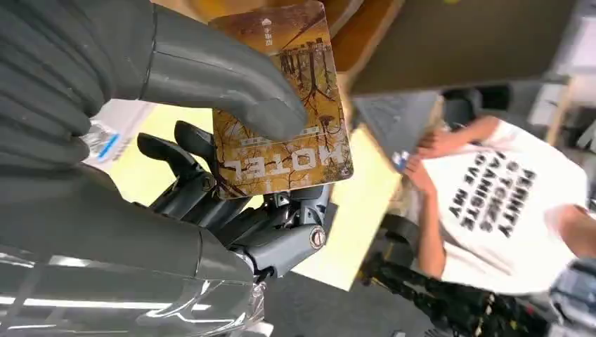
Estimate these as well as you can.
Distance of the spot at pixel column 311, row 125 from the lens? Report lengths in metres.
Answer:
0.127 meters
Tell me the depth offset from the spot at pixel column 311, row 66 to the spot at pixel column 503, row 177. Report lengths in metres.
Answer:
0.738 meters
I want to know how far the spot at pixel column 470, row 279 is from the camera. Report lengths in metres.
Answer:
0.855 meters
